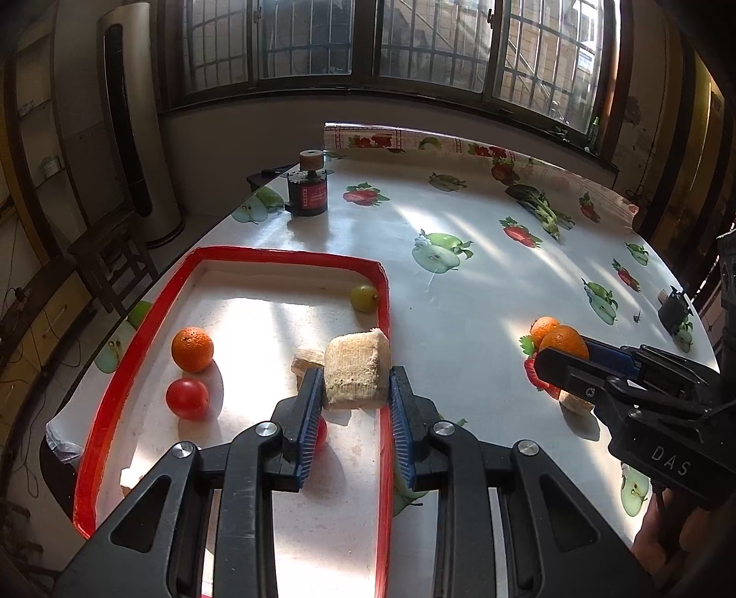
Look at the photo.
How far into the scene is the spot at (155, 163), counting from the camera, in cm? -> 131.8 centimeters
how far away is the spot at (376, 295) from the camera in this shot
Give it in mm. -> 255 millimeters
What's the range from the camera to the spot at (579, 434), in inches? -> 6.9 inches
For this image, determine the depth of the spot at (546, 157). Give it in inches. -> 39.0 inches
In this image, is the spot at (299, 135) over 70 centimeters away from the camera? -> yes
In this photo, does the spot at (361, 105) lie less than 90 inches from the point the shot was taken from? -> yes
